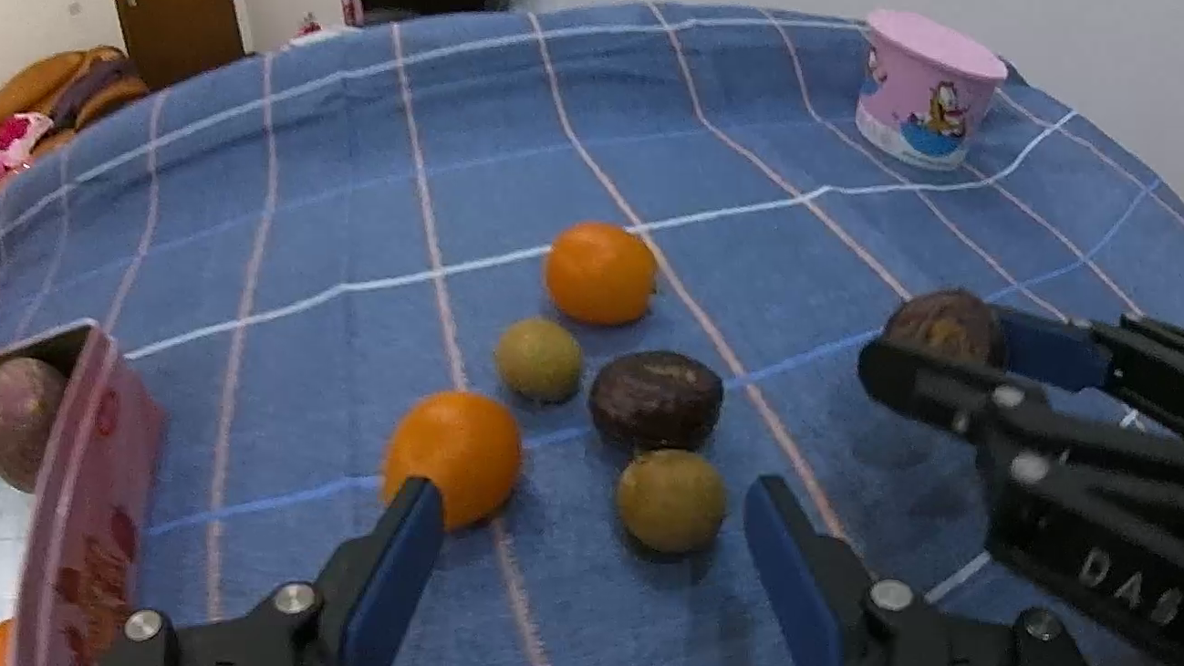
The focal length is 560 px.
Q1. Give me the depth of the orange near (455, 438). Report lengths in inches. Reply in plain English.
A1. In this image, the depth of the orange near (455, 438) is roughly 5.3 in.

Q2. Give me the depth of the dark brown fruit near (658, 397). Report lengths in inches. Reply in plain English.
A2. In this image, the depth of the dark brown fruit near (658, 397) is roughly 5.8 in.

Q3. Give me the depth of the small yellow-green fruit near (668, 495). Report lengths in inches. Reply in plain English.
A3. In this image, the depth of the small yellow-green fruit near (668, 495) is roughly 5.2 in.

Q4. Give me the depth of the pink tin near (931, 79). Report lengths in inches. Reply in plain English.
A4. In this image, the depth of the pink tin near (931, 79) is roughly 10.5 in.

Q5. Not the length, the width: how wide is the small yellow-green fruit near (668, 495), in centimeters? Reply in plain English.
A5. The real-world width of the small yellow-green fruit near (668, 495) is close to 2.8 cm.

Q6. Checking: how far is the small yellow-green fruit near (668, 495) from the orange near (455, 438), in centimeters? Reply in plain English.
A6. The distance from the small yellow-green fruit near (668, 495) to the orange near (455, 438) is 5.4 cm.

